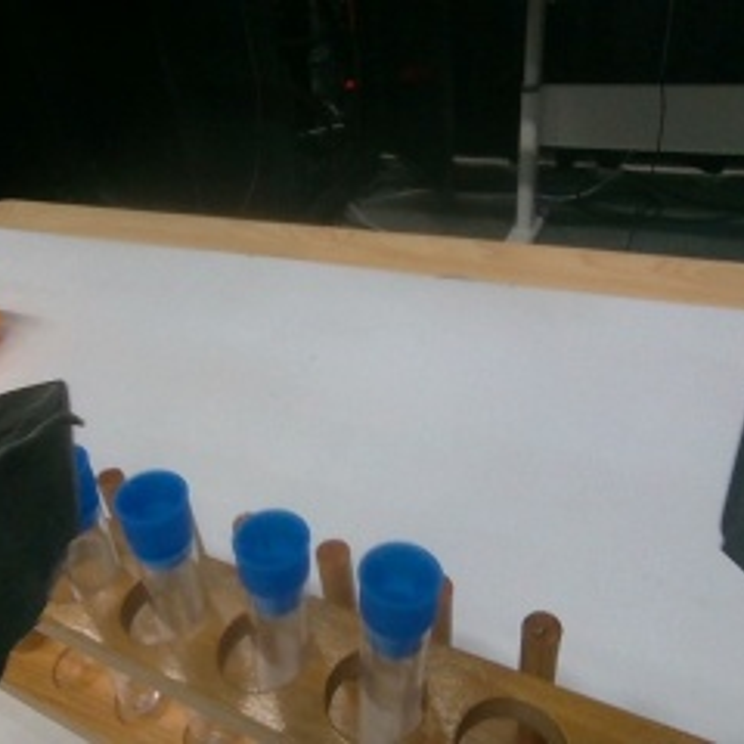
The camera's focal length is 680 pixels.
For someone standing across from the camera and looking straight back at it, is the end blue-capped tube at pixel (150, 503) to the left or right of the blue-capped test tube at pixel (398, 565)? Right
Would turning the camera left reduce the error in centring the end blue-capped tube at pixel (150, 503)? Yes
